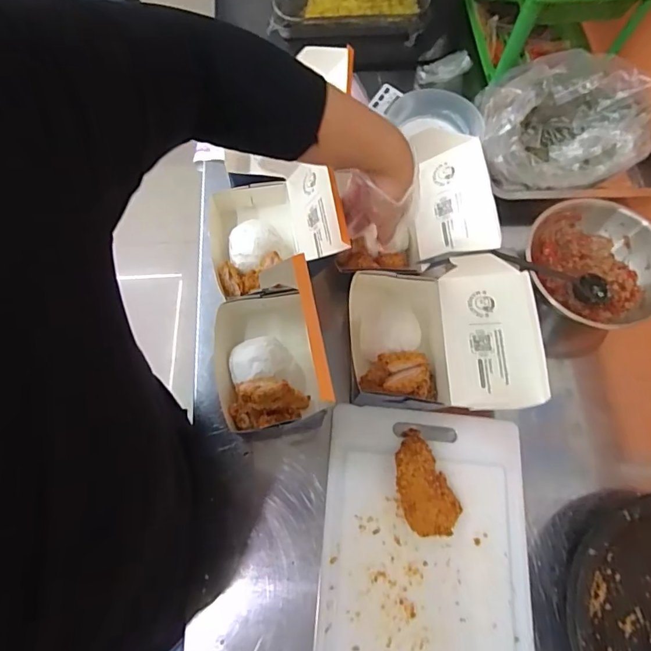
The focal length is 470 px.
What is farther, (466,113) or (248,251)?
(466,113)

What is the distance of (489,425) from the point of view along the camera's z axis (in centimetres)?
64.4

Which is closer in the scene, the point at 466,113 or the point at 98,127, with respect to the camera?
the point at 98,127

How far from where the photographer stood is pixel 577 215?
0.71m

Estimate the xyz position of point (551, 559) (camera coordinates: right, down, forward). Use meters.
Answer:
(0.278, 0.287, 0.607)

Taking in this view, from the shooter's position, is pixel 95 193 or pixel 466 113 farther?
pixel 466 113

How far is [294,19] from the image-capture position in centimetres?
84.1

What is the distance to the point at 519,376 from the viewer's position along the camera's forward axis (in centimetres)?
60.0

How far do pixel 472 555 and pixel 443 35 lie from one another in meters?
0.86

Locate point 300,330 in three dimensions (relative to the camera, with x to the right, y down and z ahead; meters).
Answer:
(-0.038, 0.005, 0.677)

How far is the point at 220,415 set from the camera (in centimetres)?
63.7

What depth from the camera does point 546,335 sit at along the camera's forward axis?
772mm

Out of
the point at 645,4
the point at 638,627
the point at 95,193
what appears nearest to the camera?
the point at 95,193

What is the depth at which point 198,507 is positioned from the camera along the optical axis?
1.954 ft

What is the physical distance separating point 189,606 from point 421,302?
479 millimetres

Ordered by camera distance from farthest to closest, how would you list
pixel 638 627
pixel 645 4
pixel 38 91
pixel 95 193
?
pixel 645 4
pixel 638 627
pixel 95 193
pixel 38 91

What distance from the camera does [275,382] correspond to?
595mm

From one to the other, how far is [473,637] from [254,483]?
0.30 meters

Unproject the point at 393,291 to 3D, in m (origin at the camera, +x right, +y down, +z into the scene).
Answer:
(0.097, -0.051, 0.684)

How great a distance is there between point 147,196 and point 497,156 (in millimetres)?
565

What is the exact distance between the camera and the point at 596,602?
54.8cm

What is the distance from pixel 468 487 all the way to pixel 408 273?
0.956 feet

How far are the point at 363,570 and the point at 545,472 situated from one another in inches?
28.35
